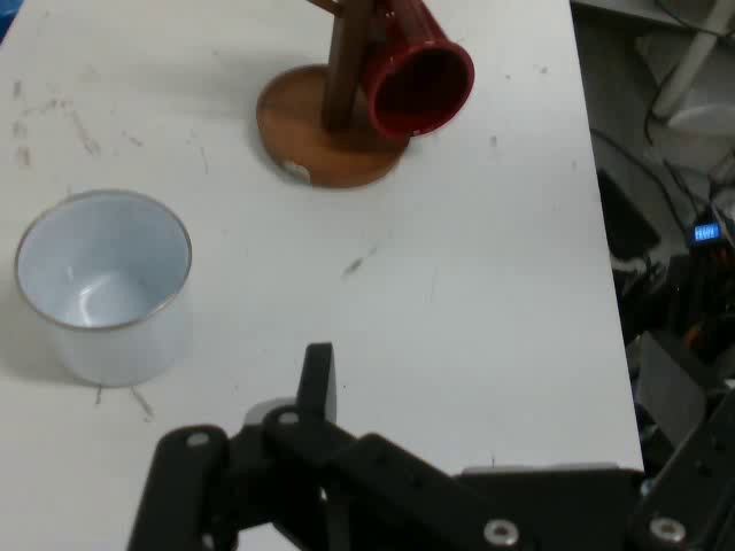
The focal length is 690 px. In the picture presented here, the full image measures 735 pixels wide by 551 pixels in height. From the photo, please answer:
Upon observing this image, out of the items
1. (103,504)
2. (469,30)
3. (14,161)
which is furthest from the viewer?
(469,30)

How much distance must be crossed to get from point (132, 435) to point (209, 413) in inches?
2.04

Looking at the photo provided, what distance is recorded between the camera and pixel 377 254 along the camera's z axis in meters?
0.598

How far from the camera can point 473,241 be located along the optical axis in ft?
2.053

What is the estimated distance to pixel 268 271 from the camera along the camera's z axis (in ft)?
1.870

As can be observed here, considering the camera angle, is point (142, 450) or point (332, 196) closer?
point (142, 450)

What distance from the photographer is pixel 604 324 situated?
0.601m

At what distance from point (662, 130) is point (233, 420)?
152.5 cm

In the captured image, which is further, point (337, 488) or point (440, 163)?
point (440, 163)

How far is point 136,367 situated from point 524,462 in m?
0.287

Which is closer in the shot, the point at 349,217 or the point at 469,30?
the point at 349,217

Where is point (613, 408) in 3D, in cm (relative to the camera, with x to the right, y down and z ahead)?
(19.5, 10.6, 55.7)

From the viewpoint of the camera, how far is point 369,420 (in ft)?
1.687

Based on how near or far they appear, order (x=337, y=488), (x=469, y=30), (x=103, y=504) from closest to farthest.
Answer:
(x=337, y=488) < (x=103, y=504) < (x=469, y=30)

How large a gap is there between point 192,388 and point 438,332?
0.651 ft

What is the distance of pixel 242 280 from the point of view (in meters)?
0.561

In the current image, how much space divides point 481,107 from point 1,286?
1.573 ft

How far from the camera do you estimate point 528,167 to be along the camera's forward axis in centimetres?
69.1

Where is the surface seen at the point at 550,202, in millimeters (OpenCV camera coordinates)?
(175, -69, 670)

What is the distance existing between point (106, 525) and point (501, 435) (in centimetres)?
28.0

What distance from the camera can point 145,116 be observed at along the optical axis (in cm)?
63.5

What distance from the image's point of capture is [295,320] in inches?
21.64

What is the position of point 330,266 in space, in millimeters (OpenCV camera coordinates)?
(-32, -7, 583)
